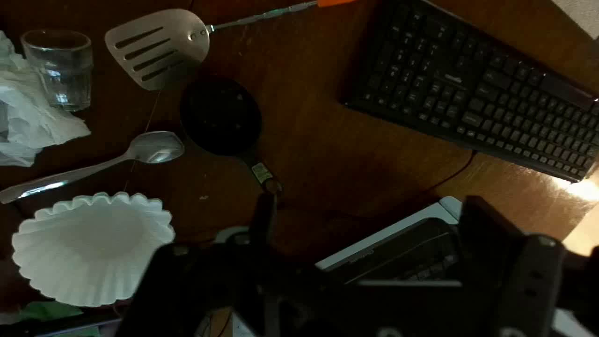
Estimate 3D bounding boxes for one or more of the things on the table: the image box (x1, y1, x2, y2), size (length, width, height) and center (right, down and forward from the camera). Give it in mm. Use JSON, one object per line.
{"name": "clear drinking glass", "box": [21, 29, 93, 111], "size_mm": [67, 48, 41], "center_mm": [-216, -90, 321]}

